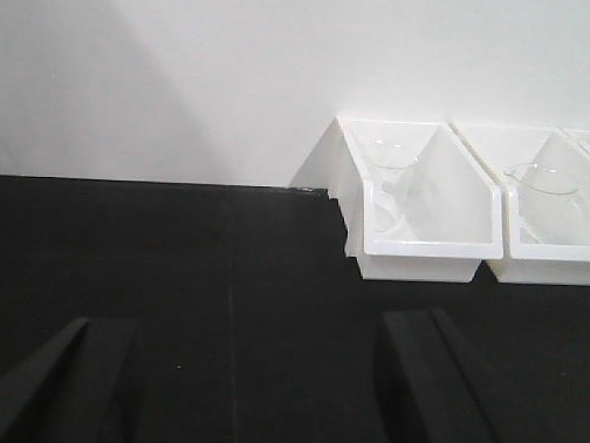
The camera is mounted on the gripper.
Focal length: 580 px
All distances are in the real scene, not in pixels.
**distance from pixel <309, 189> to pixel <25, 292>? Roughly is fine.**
approximately 40 centimetres

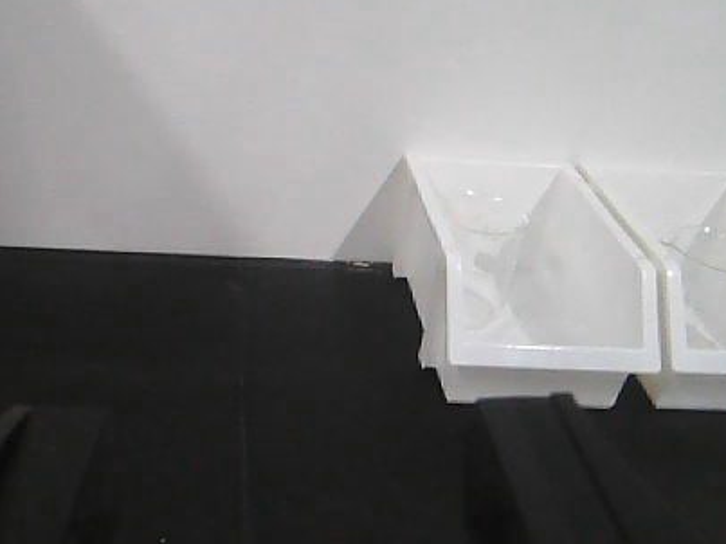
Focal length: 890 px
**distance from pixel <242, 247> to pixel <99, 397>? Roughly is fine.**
approximately 23 centimetres

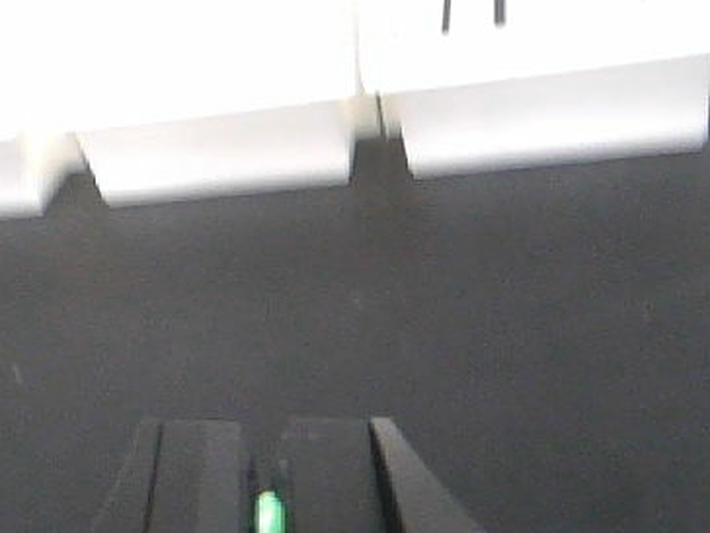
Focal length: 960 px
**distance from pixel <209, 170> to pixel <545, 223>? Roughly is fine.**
approximately 16 centimetres

